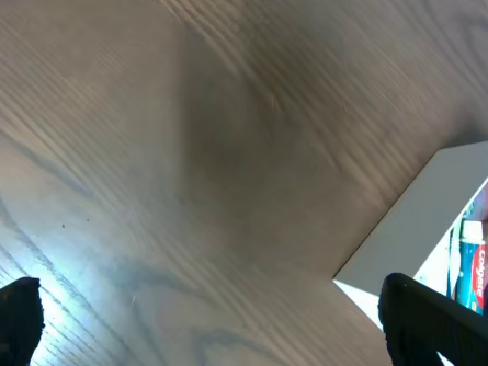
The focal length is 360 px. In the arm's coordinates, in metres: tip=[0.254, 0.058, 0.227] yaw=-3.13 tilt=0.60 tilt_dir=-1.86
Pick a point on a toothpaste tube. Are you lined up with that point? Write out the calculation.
Toothpaste tube: at (471, 279)
Going straight down, the gripper lands at: (149, 234)
Error right in the picture ≈ 0.328 m
Error up in the picture ≈ -0.046 m
Picture right, in the arm's axes = (cos(yaw), sin(yaw)) = (cos(-3.13), sin(-3.13)) = (-1.000, -0.012)
Picture up, in the arm's axes = (-sin(yaw), cos(yaw)) = (0.012, -1.000)
Move = error right · picture right + error up · picture up = 0.328 · (-1.000, -0.012) + (-0.046) · (0.012, -1.000) = (-0.329, 0.042) m
New position = tip + move = (0.254, 0.058) + (-0.329, 0.042) = (-0.075, 0.100) m
Length of the move = √((-0.329)² + 0.042²) = 0.332 m
Lined up (within 0.02 m)? 0.332 ≥ 0.02, so no
